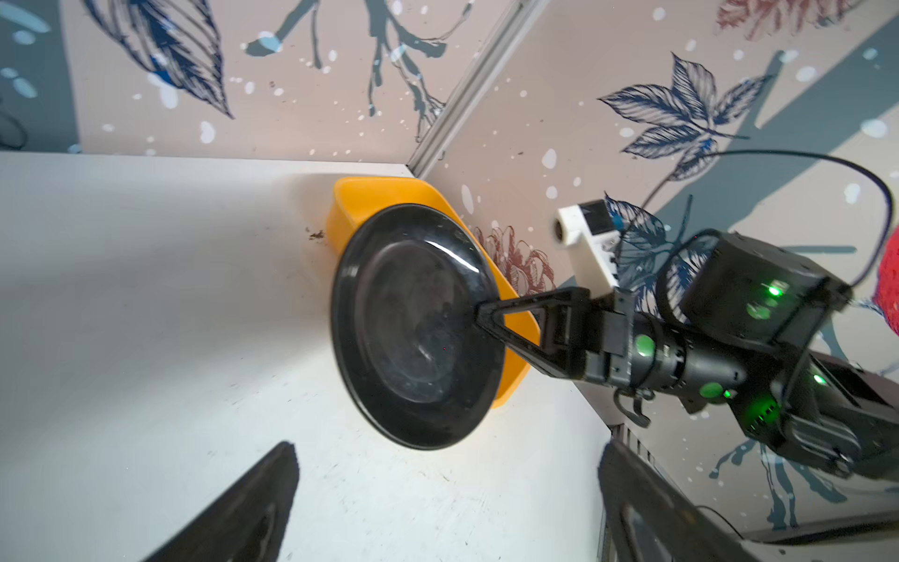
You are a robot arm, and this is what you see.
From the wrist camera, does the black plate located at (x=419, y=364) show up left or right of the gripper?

Left.

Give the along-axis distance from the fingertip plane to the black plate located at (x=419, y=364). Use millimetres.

102mm.

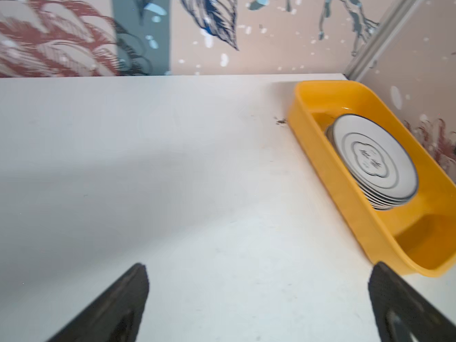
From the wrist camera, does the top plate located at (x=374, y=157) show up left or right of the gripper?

Right.

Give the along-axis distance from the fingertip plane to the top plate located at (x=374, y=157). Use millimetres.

319mm.

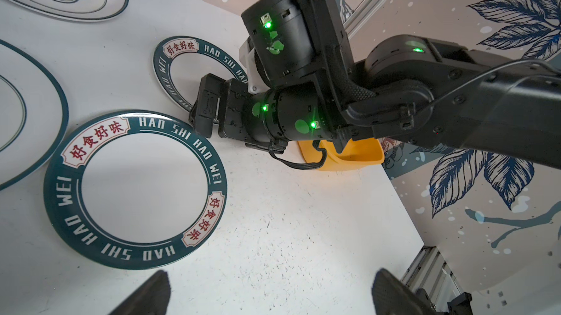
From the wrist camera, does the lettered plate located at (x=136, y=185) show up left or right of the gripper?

Left.

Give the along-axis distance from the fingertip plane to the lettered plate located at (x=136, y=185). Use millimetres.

151mm.

